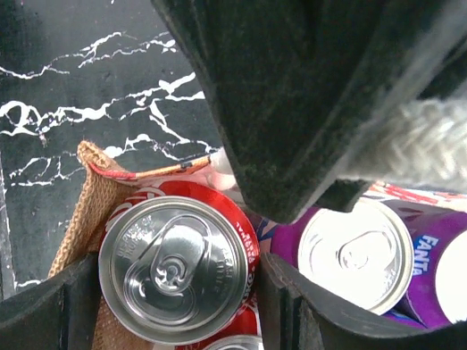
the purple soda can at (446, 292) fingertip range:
12 centimetres.
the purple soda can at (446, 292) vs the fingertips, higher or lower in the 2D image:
Lower.
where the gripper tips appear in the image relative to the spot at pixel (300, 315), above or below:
Above.
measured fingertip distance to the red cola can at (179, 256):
2 centimetres.
